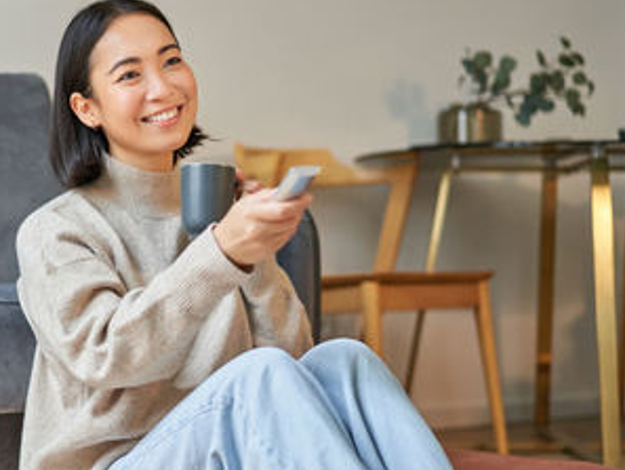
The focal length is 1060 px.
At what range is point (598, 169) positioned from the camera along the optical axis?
7.58ft

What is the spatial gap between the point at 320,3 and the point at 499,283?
0.96 metres

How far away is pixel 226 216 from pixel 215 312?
4.2 inches

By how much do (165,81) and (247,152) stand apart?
1.39 m

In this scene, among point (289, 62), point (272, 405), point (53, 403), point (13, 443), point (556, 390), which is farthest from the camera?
point (556, 390)

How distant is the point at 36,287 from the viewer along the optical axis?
1042 mm

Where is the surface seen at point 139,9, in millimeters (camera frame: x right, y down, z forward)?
(-189, -248, 1155)

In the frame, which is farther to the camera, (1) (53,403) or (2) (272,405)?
(1) (53,403)

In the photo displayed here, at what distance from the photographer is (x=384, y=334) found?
293 cm

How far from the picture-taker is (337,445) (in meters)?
0.86

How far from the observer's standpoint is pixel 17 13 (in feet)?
7.82

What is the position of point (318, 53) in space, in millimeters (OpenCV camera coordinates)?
(14, -475, 2823)

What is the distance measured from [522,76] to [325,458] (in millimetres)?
2457

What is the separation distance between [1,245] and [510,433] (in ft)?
5.18

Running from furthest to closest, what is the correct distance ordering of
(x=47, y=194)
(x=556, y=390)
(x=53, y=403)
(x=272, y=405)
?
(x=556, y=390)
(x=47, y=194)
(x=53, y=403)
(x=272, y=405)

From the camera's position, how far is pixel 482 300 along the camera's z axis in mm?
2390

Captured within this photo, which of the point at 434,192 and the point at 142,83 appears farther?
the point at 434,192

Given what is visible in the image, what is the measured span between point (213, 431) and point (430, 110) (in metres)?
2.22

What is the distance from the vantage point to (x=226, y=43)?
8.74 feet

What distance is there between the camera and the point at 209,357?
40.2 inches

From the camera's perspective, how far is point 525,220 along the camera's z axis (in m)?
3.21

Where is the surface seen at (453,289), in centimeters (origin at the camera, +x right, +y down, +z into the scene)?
(30, 12, 236)
